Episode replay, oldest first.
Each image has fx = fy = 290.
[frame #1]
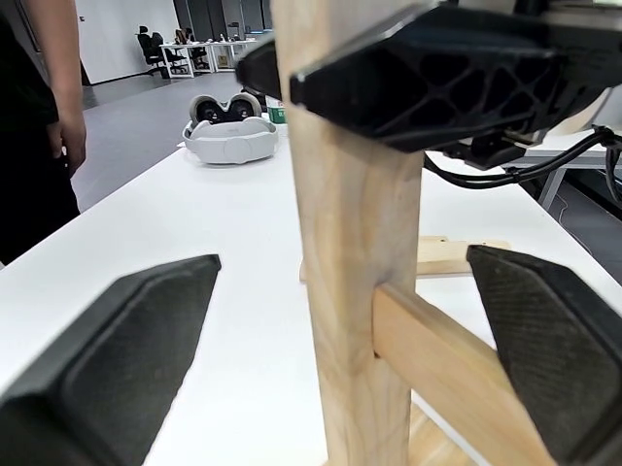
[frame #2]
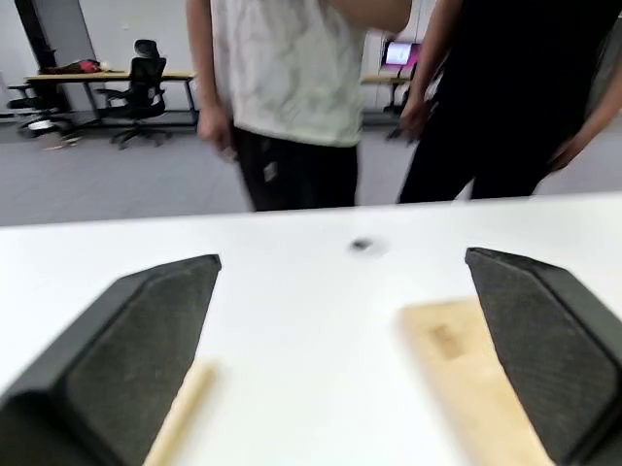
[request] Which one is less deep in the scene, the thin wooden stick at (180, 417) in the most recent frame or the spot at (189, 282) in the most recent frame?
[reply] the spot at (189, 282) in the most recent frame
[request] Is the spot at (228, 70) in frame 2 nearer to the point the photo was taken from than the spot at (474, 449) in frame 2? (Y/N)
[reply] N
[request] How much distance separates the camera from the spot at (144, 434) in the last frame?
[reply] 61 millimetres
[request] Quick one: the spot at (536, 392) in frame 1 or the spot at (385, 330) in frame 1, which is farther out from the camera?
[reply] the spot at (385, 330) in frame 1
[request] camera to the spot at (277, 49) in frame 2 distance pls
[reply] 619 millimetres
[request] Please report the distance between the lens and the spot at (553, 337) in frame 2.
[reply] 61 millimetres
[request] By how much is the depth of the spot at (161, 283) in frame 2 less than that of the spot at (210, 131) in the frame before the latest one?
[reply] 540 millimetres
